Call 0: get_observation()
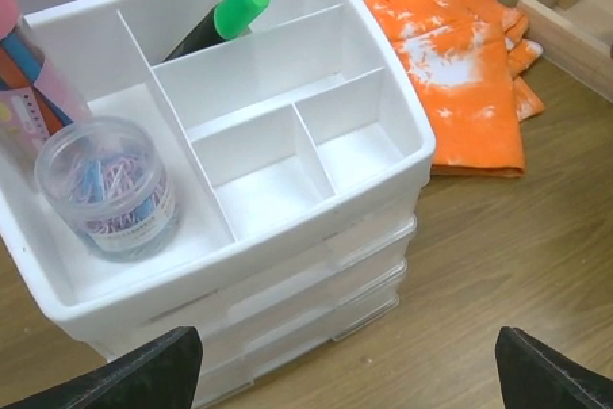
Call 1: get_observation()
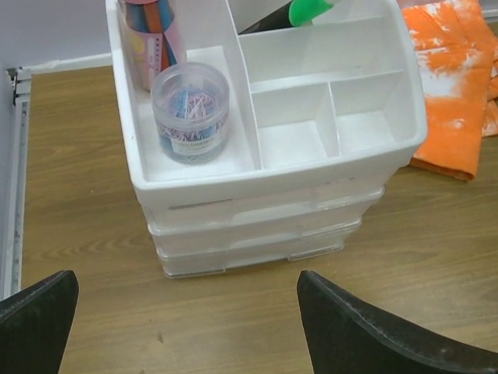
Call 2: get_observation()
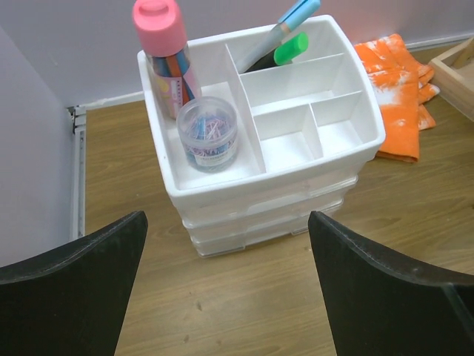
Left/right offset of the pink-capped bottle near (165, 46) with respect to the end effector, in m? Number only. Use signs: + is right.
-0.059
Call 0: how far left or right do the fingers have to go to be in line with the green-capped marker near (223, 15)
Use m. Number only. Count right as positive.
-0.076
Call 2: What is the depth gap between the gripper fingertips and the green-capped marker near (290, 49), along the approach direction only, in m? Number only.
0.213
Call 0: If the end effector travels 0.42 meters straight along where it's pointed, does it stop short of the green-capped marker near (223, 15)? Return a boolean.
False
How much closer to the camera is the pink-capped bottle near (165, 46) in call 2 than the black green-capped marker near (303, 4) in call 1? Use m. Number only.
0.046
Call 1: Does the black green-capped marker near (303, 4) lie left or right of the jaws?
right
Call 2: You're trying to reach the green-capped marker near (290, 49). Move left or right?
right
